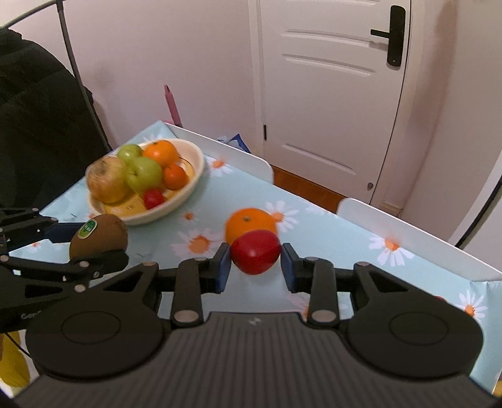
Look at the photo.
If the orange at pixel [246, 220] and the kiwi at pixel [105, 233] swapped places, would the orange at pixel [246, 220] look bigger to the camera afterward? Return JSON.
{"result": "yes"}
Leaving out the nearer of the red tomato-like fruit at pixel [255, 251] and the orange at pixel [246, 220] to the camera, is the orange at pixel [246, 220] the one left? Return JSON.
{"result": "yes"}
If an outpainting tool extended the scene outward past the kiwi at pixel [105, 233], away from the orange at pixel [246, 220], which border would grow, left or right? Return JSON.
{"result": "left"}
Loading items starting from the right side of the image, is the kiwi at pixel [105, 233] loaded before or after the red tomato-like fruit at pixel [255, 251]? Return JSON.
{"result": "after"}
